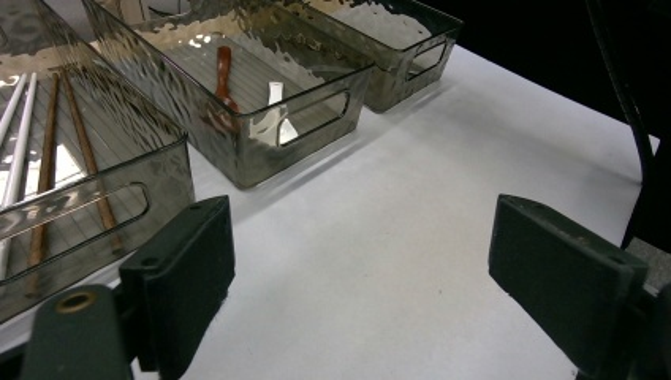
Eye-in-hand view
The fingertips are thirteen centimetres off the work surface.
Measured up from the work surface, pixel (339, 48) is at seven centimetres.
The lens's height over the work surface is twenty-two centimetres.
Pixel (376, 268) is zero centimetres above the work surface.
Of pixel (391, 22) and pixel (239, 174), pixel (239, 174) is lower.
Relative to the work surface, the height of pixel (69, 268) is two centimetres.
